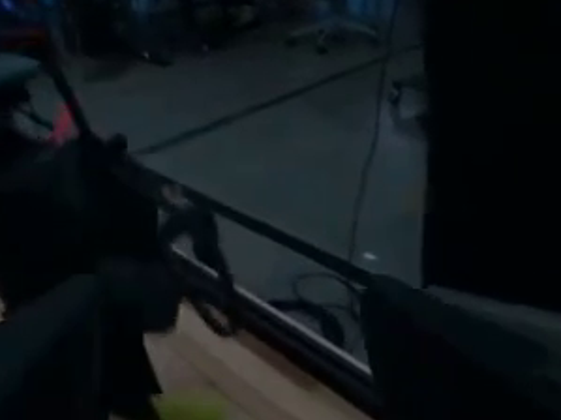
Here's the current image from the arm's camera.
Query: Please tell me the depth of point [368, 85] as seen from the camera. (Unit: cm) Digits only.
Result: 386.0
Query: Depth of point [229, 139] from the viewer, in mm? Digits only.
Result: 3272
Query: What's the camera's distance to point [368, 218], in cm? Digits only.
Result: 242.0
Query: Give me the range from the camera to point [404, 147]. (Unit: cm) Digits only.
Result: 298.8
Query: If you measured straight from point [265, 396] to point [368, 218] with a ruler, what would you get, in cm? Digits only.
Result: 195.5
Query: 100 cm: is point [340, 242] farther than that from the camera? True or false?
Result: true
